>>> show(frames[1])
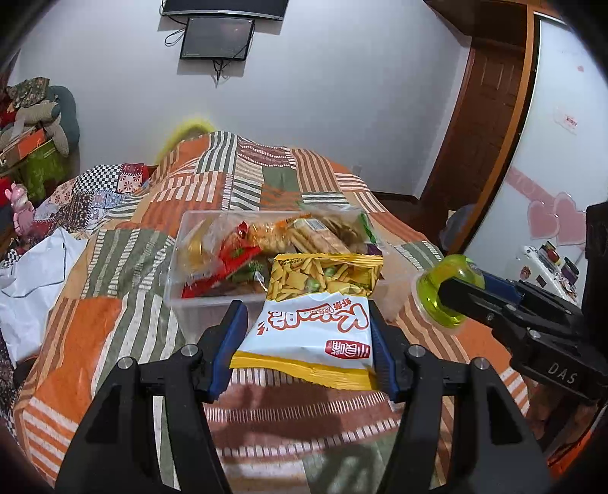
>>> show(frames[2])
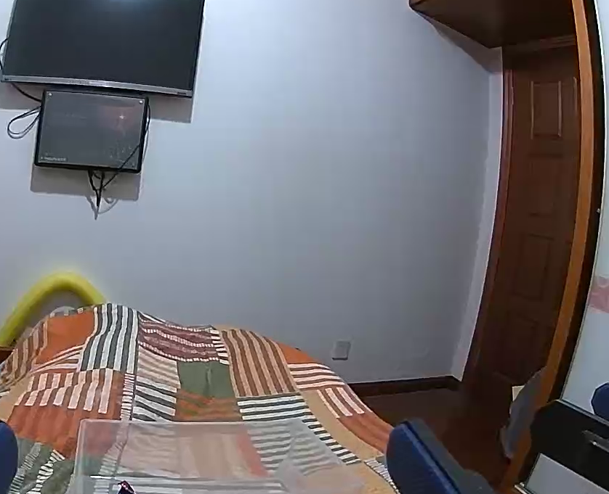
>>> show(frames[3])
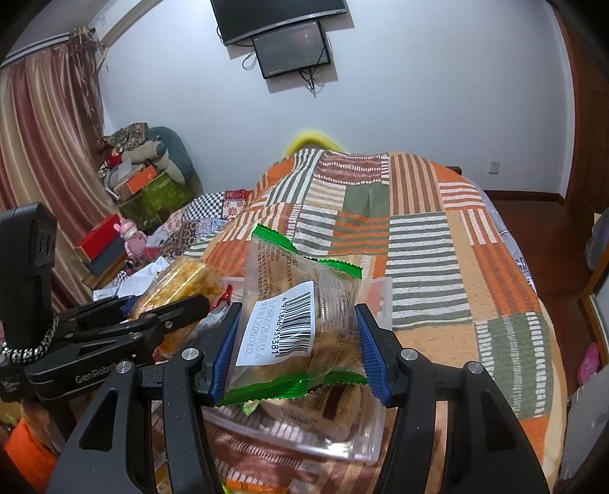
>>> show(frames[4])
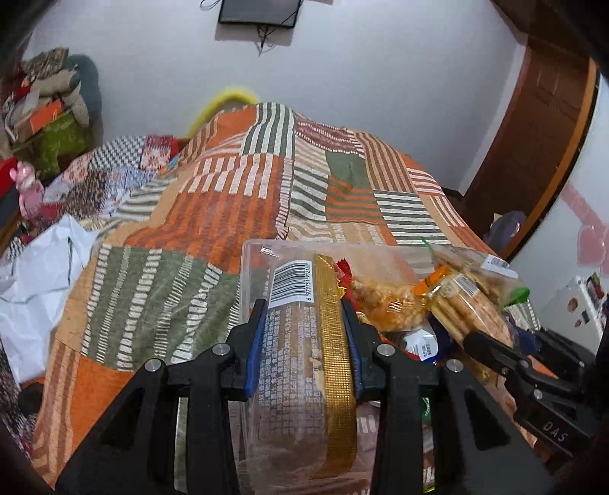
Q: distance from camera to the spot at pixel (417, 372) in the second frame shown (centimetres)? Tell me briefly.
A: Roughly 242 centimeters from the viewpoint.
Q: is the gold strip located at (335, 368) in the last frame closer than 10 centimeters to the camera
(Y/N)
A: Y.
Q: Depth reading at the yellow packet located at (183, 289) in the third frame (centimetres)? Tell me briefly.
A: Close to 16 centimeters.
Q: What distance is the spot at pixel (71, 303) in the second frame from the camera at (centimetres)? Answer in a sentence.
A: The camera is 151 centimeters from the spot at pixel (71, 303) in the second frame.
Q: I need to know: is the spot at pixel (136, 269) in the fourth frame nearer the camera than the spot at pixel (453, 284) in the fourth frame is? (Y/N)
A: N.
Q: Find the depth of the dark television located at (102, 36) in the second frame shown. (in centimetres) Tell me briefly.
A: Close to 138 centimeters.
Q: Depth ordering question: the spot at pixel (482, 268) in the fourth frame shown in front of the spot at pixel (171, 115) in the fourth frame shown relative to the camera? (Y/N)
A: Y.
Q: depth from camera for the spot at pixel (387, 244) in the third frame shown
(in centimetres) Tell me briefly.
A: I'd estimate 42 centimeters.
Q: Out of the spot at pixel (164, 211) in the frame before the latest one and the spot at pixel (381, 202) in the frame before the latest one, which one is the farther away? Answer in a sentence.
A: I think the spot at pixel (164, 211) in the frame before the latest one.
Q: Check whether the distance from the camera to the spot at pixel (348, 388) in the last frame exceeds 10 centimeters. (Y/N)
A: N.
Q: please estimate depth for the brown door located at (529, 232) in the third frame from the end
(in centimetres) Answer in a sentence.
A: The brown door located at (529, 232) in the third frame from the end sits about 214 centimeters away.
